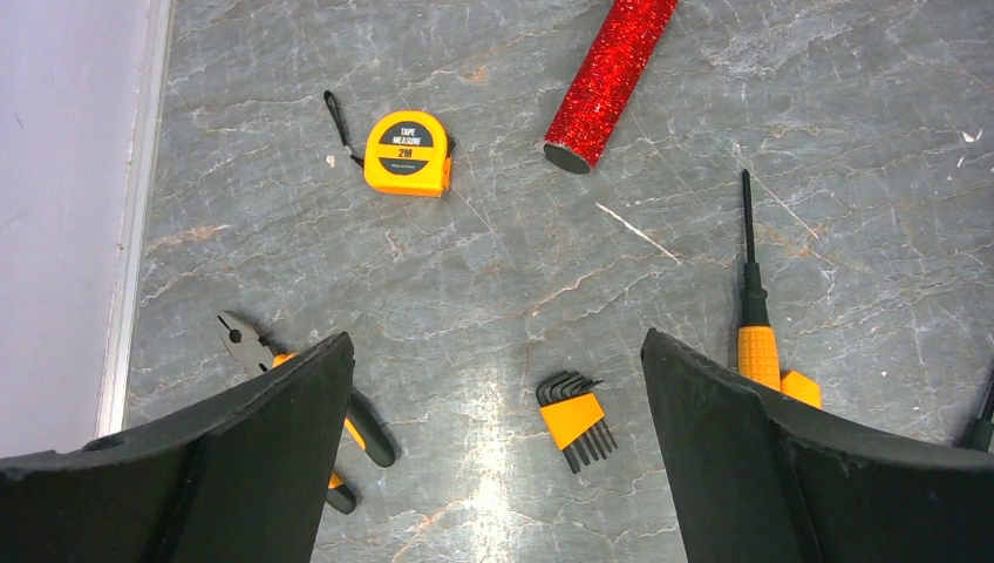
- After a left-right mirror of this image, would the screwdriver near (751, 307) sit in the right or left half?
(A) right (B) left
- B
- If a printer prints this photo starting from its bottom edge, which of the screwdriver near (751, 307) or the red glittery cylinder near (610, 69) gets printed first?
(A) the screwdriver (B) the red glittery cylinder
- A
